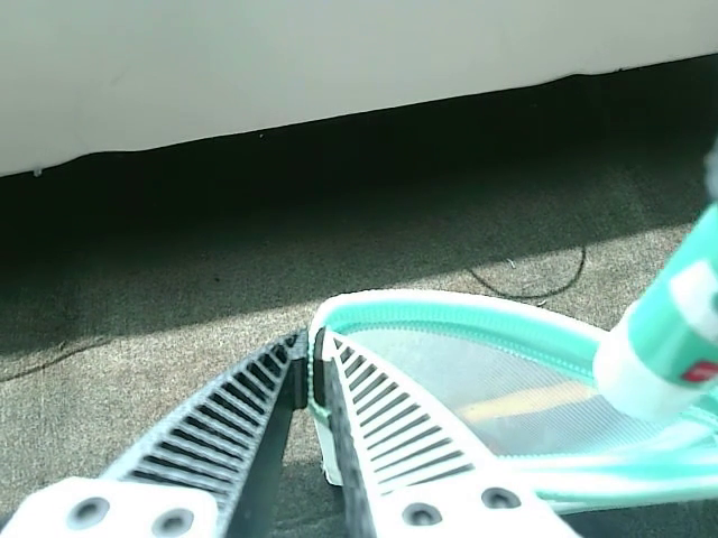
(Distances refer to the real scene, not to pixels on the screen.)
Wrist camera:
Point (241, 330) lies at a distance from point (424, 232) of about 0.122 metres.
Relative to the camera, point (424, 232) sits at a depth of 0.307 metres.
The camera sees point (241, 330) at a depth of 0.289 metres.
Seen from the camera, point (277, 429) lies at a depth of 0.117 metres.
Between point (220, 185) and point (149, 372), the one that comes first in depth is point (149, 372).
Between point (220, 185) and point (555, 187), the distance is 0.214 metres.
